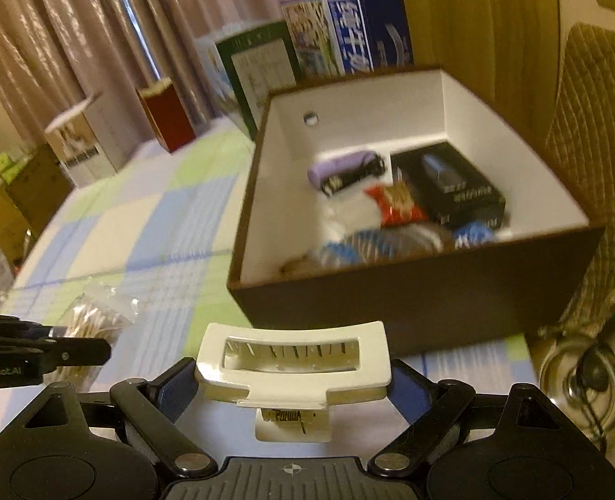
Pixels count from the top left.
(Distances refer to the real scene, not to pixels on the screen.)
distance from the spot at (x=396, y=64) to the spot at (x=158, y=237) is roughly 0.463 m
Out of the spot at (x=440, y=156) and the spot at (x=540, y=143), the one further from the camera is the spot at (x=440, y=156).
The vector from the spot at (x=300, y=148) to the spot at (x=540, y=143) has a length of 0.335 m.
